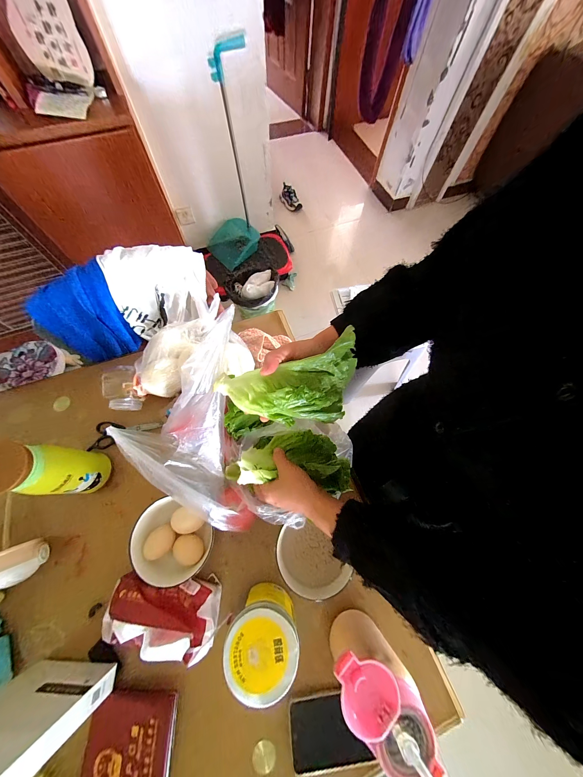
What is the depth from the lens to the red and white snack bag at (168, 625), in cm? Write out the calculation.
Opposite edges: (102, 620), (218, 620)
Real size across the line of sight ≈ 16.9 cm
Apparent size = 218 - 102 = 116 px
Focal length ≈ 250 px
Depth = focal length * real size / apparent size = 250 * 16.9 / 116 = 36.4 cm
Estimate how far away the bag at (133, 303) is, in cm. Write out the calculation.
Opposite edges: (40, 335), (202, 255)
Real size across the line of sight ≈ 38.9 cm
Apparent size = sqrt((202 - 40)^2 + (335 - 255)^2) = 181 px
Depth = focal length * real size / apparent size = 250 * 38.9 / 181 = 53.7 cm
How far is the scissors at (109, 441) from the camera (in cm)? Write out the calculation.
Opposite edges: (88, 451), (160, 422)
Real size across the line of sight ≈ 15.8 cm
Apparent size = sqrt((160 - 88)^2 + (451 - 422)^2) = 78 px
Depth = focal length * real size / apparent size = 250 * 15.8 / 78 = 50.6 cm
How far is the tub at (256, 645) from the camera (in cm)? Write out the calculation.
Opposite edges: (261, 582), (261, 709)
Real size across the line of sight ≈ 18.4 cm
Apparent size = 709 - 582 = 127 px
Depth = focal length * real size / apparent size = 250 * 18.4 / 127 = 36.2 cm
